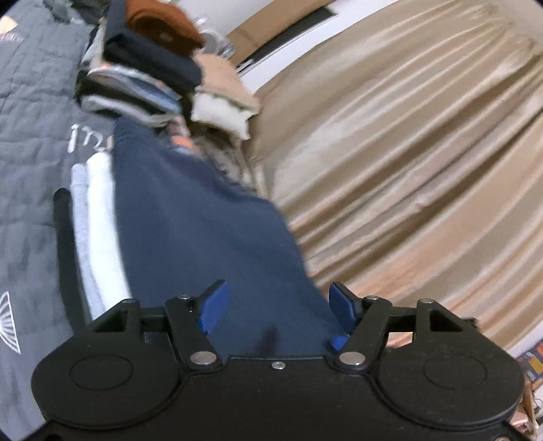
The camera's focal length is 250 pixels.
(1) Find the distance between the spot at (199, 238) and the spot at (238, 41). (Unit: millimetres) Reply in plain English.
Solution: The distance of the spot at (199, 238) from the spot at (238, 41) is about 1674 millimetres.
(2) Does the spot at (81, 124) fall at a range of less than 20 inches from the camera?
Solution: yes
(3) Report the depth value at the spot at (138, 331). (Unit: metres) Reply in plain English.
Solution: The spot at (138, 331) is at a depth of 0.071 metres.
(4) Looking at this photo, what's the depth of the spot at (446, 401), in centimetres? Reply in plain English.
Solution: The camera sees the spot at (446, 401) at a depth of 3.8 centimetres.
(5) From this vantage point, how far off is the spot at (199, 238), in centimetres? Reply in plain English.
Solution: Seen from the camera, the spot at (199, 238) lies at a depth of 21.2 centimetres.
